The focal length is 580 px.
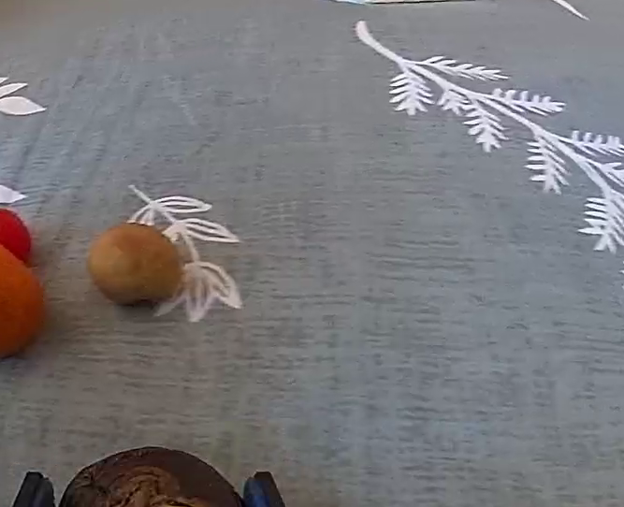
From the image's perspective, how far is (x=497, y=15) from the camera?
372 mm

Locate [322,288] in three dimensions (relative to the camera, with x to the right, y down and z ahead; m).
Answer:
(0.003, 0.011, 0.185)

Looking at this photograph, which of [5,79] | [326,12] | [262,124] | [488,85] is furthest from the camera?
[326,12]

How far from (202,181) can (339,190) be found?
2.14 inches

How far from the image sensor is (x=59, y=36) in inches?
13.98

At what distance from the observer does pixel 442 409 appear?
0.152 meters

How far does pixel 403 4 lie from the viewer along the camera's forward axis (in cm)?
37.5

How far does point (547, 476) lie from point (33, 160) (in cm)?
24.3

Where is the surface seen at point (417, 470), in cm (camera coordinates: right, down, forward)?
(2.9, 5.3, 13.7)

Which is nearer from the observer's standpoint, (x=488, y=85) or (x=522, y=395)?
(x=522, y=395)

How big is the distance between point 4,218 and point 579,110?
0.282 metres

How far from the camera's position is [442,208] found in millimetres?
216

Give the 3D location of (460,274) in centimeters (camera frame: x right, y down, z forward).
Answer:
(5.1, 0.6, 19.1)

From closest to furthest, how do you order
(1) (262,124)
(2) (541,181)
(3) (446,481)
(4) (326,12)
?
1. (3) (446,481)
2. (2) (541,181)
3. (1) (262,124)
4. (4) (326,12)

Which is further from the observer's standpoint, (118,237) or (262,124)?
(262,124)

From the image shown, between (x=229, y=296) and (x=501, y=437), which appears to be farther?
(x=229, y=296)

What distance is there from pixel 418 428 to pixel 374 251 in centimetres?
6.9

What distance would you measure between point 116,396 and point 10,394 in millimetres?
34

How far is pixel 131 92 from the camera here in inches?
11.37

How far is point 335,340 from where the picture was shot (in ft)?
0.554

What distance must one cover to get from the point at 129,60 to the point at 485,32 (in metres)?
0.224

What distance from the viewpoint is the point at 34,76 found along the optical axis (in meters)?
0.313

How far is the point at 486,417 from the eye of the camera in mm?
151
